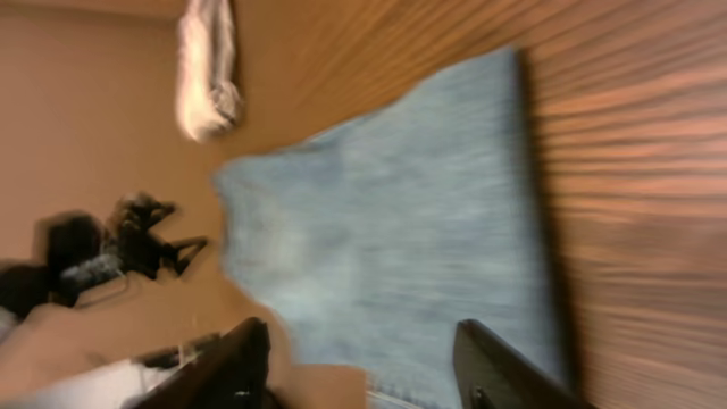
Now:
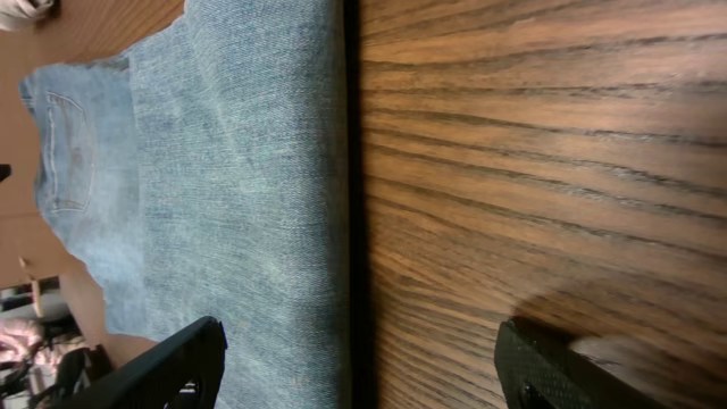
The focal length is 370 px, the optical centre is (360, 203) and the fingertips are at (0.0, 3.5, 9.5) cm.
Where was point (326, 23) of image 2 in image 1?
[514, 98]
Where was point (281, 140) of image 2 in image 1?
[497, 175]
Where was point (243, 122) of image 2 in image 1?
[459, 168]
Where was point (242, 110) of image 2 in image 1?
[459, 161]
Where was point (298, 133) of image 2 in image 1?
[511, 168]
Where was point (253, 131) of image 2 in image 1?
[470, 172]
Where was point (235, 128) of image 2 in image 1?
[449, 174]
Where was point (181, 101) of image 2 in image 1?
[390, 164]
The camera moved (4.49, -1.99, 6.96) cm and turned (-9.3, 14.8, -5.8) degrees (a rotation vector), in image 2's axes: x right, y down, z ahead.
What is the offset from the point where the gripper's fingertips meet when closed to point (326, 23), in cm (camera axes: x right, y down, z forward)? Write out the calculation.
In image 1: (514, 98)
Lens distortion: small
Corrected for the turn = (514, 98) rotated by (9.3, -14.8, 5.8) degrees = (428, 51)
Parallax in x = 428 − 326 = 102 px
Pixels from centre = 428 − 360 = 68 px
Depth = (focal length × move right − pixels from centre × move ahead) ÷ parallax = (370 × 4.49 − 68 × 6.96) ÷ 102 = (1661.3 − 473.28) ÷ 102 = 1188.02 ÷ 102 = 11.6 cm
Right of the camera = (x − centre x) × depth ÷ focal length = (326 − 360) × 11.6 ÷ 370 = -1.1 cm
Down from the camera = (y − centre y) × depth ÷ focal length = (23 − 203) × 11.6 ÷ 370 = -5.6 cm
From the fingertips = (right, down, depth) − fingertips = (-1.1, -5.6, 11.6) − (0.0, 3.5, 9.5) = (-1.1, -9.1, 2.1) cm
Between the fingers? no
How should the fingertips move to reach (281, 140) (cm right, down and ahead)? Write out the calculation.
In image 1: (497, 175)
Lens distortion: small
Corrected for the turn = (497, 175) rotated by (9.3, -14.8, 5.8) degrees = (403, 126)
Parallax in x = 403 − 281 = 122 px
Pixels from centre = 403 − 360 = 43 px
Depth = (focal length × move right − pixels from centre × move ahead) ÷ parallax = (370 × 4.49 − 43 × 6.96) ÷ 122 = (1661.3 − 299.28) ÷ 122 = 1362.02 ÷ 122 = 11.2 cm
Right of the camera = (x − centre x) × depth ÷ focal length = (281 − 360) × 11.2 ÷ 370 = -2.4 cm
Down from the camera = (y − centre y) × depth ÷ focal length = (140 − 203) × 11.2 ÷ 370 = -1.9 cm
From the fingertips = (right, down, depth) − fingertips = (-2.4, -1.9, 11.2) − (0.0, 3.5, 9.5) = (-2.4, -5.4, 1.7) cm
Between the fingers? no
